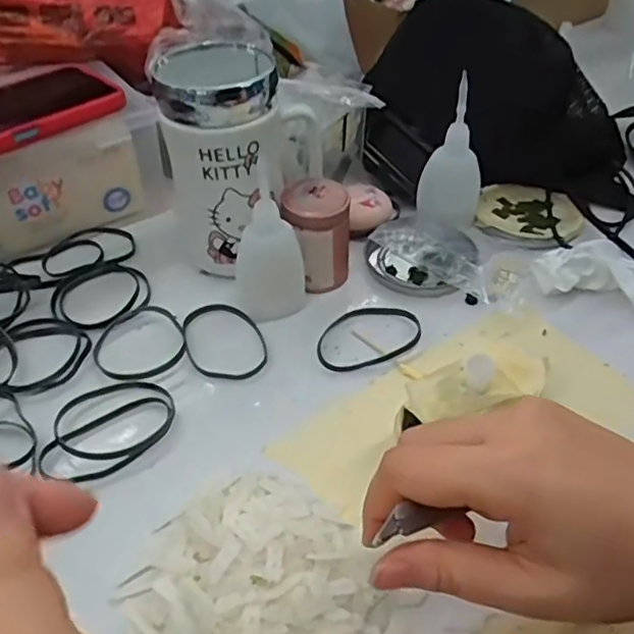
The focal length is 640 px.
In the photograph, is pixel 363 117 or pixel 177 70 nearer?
pixel 177 70

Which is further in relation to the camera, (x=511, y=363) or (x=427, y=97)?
(x=427, y=97)

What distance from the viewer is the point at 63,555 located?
0.993 ft

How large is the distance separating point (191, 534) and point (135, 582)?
32 mm

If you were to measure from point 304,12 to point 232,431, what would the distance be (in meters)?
0.38

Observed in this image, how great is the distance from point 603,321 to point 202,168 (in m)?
0.28

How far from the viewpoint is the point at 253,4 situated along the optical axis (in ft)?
1.74

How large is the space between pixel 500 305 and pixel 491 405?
11.6 centimetres

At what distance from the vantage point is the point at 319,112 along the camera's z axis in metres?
0.50

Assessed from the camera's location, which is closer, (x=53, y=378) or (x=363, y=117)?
(x=53, y=378)

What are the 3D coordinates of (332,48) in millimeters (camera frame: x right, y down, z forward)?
(14, -242, 574)

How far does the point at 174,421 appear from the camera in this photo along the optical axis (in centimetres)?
36.5

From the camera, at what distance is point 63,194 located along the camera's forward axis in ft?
1.52

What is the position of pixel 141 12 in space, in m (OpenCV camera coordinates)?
(-0.144, -0.249, 0.523)

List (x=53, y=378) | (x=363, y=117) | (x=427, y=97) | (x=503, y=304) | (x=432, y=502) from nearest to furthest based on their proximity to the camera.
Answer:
(x=432, y=502), (x=53, y=378), (x=503, y=304), (x=363, y=117), (x=427, y=97)

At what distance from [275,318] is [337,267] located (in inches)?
2.18

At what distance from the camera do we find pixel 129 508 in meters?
0.32

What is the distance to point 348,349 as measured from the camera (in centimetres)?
40.1

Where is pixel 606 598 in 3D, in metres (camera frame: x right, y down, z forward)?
(0.097, 0.095, 0.214)

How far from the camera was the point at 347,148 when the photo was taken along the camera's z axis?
1.674 ft

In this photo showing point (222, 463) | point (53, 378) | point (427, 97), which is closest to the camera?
point (222, 463)

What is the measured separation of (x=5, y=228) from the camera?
0.46m

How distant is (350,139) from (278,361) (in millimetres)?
209
